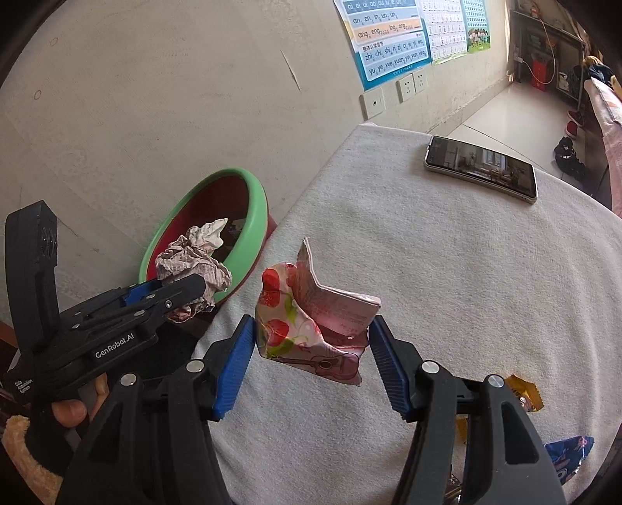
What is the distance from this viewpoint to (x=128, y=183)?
363 mm

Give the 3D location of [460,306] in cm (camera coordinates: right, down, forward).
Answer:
(13.4, 4.0, 18.2)

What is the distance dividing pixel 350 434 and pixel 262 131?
56.2 cm

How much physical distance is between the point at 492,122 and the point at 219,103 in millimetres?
1330

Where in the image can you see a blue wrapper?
(570,455)

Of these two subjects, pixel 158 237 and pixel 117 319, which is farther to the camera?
pixel 158 237

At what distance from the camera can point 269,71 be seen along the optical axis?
1.265 feet

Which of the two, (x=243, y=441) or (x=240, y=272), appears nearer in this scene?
(x=243, y=441)

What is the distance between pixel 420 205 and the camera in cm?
24.4

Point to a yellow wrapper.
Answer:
(525,396)

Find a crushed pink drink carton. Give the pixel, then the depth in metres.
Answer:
(315,326), 0.102 metres

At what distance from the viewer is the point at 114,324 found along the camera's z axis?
0.093 metres

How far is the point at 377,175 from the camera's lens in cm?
28.6

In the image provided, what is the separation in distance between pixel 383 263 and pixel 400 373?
0.544 ft

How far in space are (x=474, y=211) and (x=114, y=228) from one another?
25.35 inches

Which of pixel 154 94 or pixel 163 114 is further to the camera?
pixel 163 114

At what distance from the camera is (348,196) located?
0.284 m

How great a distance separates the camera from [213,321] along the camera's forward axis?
26.4 centimetres

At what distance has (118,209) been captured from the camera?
376 mm

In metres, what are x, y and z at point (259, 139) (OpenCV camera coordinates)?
(-0.120, -0.281, 0.487)

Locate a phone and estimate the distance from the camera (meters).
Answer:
(482, 169), 0.226 meters
